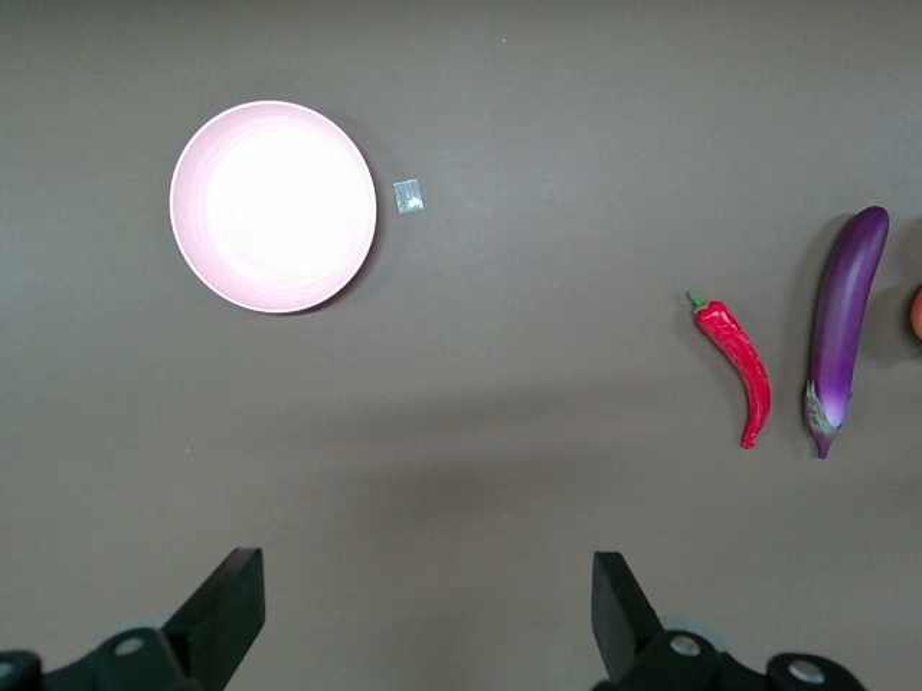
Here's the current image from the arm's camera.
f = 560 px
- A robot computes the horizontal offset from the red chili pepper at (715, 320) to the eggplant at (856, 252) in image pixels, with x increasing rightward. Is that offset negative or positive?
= positive
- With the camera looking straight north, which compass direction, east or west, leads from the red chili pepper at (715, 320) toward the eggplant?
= east
